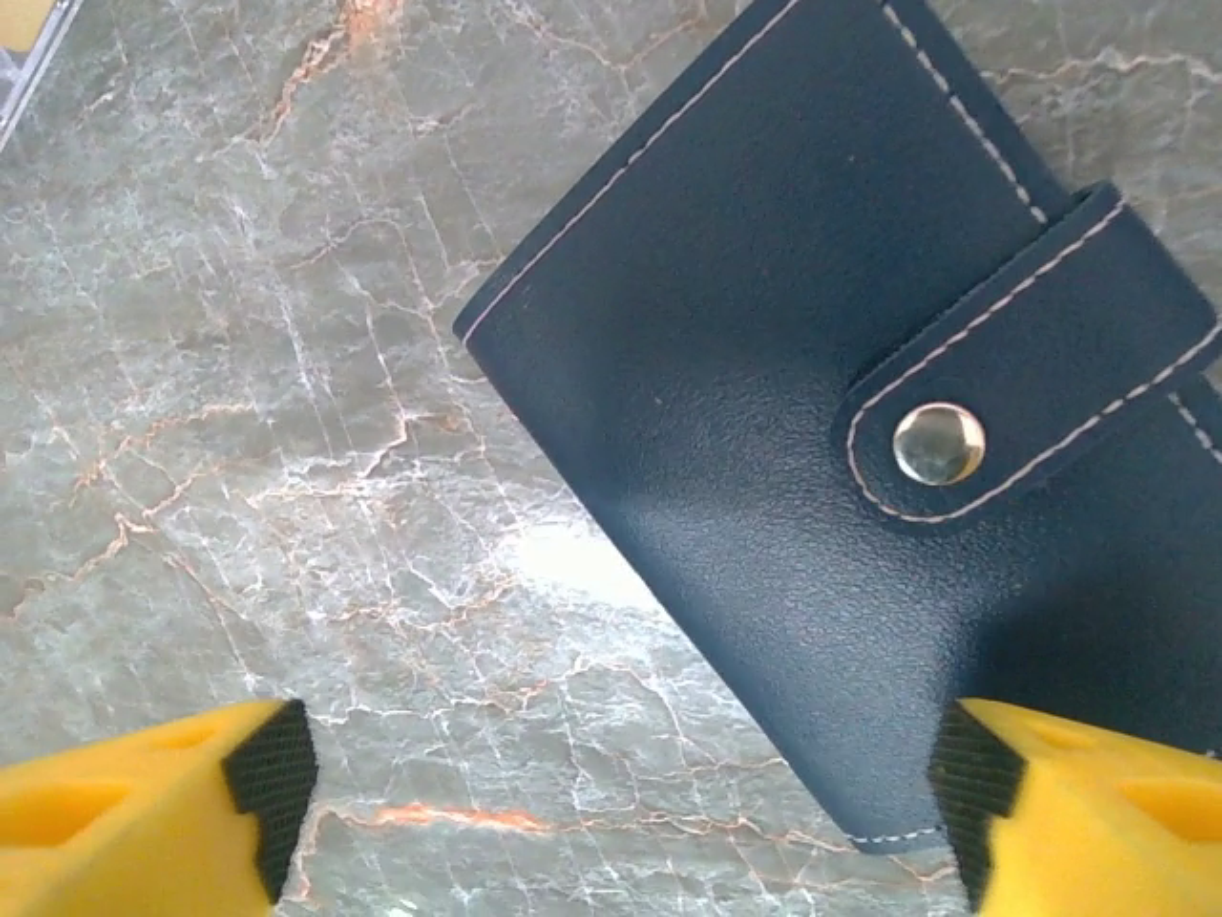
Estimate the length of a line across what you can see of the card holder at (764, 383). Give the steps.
Real size ~ 7.7 cm
Opposite edges: (679, 623), (1159, 242)
Size in the image = sqrt((1159 - 679)**2 + (623 - 242)**2) = 613 px
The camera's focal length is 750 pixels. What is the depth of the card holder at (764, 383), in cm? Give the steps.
Depth = focal length * real size / size in the image = 750 * 7.7 / 613 = 9.4 cm
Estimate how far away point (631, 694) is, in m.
0.146
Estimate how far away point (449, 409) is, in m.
0.142
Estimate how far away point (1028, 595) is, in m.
0.091
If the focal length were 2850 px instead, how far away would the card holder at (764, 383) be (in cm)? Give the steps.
Depth = focal length * real size / size in the image = 2850 * 7.7 / 613 = 35.8 cm
